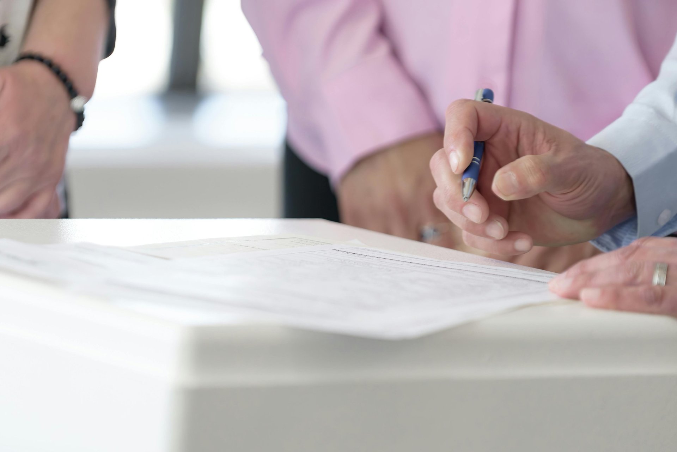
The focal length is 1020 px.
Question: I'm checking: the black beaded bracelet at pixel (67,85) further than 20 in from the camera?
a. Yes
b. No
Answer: a

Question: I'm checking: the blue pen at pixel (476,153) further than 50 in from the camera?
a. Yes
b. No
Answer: b

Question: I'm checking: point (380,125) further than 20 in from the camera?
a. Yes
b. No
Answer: a

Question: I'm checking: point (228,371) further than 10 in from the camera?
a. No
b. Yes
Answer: b

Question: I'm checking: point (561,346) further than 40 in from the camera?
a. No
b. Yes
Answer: a

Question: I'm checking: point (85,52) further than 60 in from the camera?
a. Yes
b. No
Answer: b

